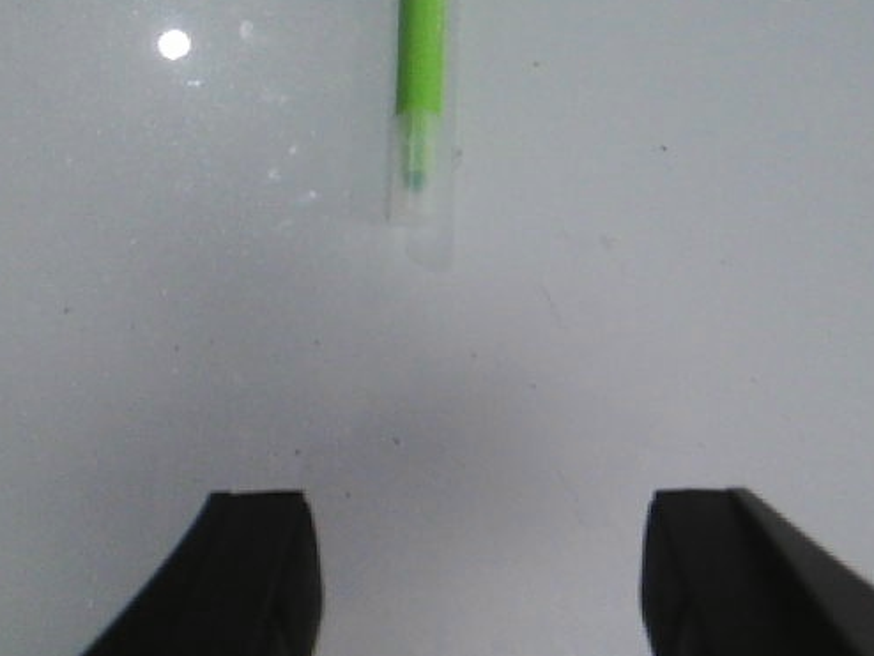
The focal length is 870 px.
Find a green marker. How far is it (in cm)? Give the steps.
Pixel: (416, 174)
Edges: (398, 70), (442, 70)
Size in pixels = 442 - 398 = 44 px
Actual size: about 1.5 cm
Depth = focal length * actual size / size in pixels = 870 * 1.5 / 44 = 29.7 cm
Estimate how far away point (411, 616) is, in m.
0.268
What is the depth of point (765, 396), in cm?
28.8
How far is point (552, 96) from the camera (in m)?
0.310
